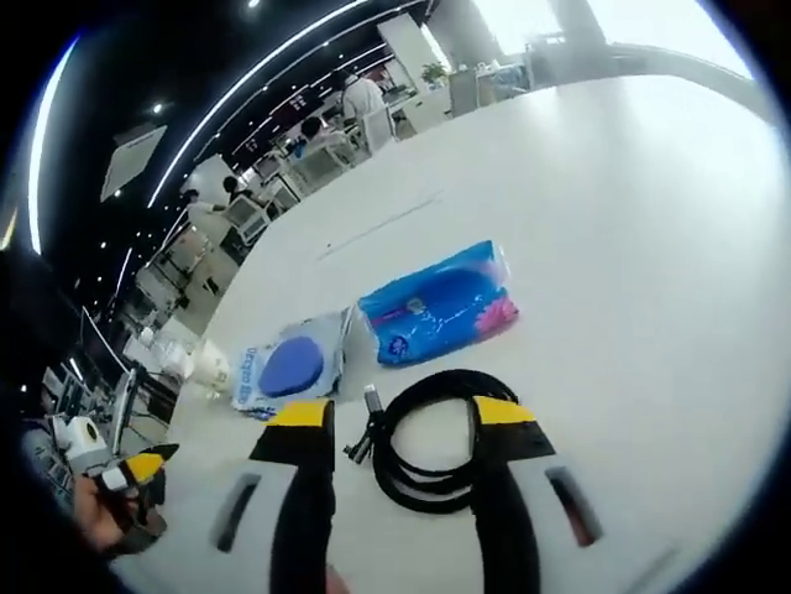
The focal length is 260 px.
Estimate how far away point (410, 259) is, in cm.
32.9
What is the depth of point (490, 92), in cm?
188.1
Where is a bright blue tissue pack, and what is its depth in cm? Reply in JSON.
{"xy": [451, 303], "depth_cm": 22.0}
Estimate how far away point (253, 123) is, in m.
3.707
